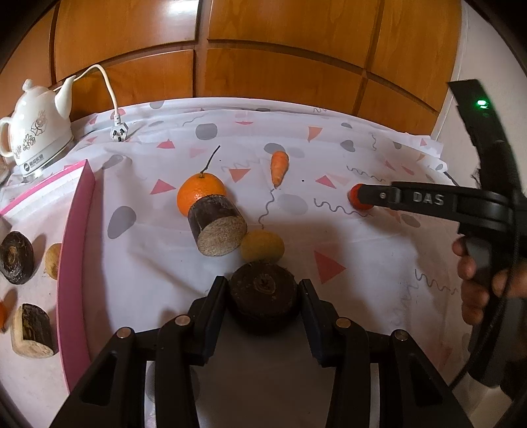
Scanning the photo from top to bottom, do you reach the orange fruit at (200, 184) before the dark round fruit at (262, 290)?
Options: yes | no
-> yes
Treating the picture as a map oriented with south at the top, which is further south: the dark round fruit at (262, 290) or the orange fruit at (200, 184)?
Options: the orange fruit | the dark round fruit
-> the orange fruit
